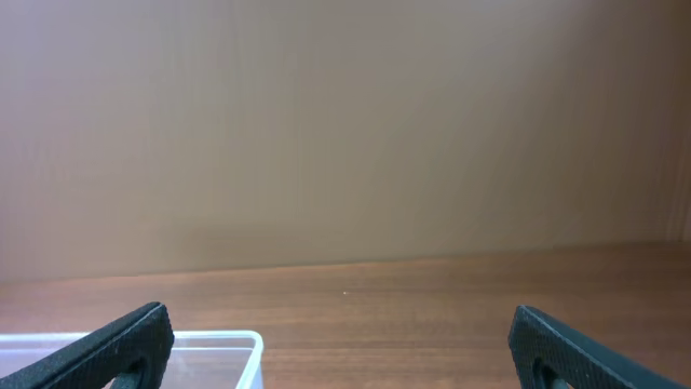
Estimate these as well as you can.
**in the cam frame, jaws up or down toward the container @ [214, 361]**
down

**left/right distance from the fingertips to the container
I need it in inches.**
4.8 in to the left

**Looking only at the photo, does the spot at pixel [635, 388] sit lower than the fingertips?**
yes

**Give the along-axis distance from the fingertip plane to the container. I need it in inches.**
about 6.3 in

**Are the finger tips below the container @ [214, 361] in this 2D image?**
no

